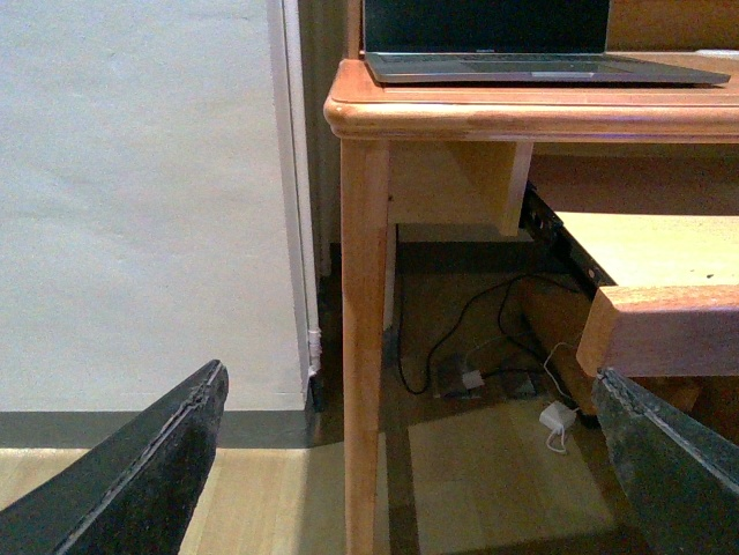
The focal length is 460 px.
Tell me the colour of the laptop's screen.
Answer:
The laptop's screen is black.
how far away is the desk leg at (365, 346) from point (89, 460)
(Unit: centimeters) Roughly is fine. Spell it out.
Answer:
thirty-eight centimetres
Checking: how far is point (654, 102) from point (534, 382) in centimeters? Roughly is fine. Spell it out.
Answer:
ninety-one centimetres
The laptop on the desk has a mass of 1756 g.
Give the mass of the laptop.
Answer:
The laptop's mass is 1756 g.
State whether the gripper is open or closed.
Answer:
Open
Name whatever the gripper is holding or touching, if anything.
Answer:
Nothing
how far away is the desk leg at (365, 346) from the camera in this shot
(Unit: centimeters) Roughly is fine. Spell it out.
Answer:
forty-four centimetres
